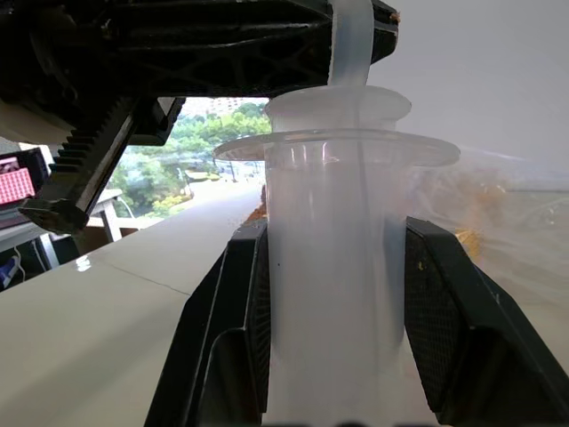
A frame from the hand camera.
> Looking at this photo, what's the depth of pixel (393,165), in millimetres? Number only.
80
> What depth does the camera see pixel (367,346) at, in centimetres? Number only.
8.1
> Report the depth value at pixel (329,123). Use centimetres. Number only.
8.0
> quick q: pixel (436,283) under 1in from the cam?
No
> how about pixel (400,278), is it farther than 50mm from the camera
Yes
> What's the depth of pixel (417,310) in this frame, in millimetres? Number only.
76
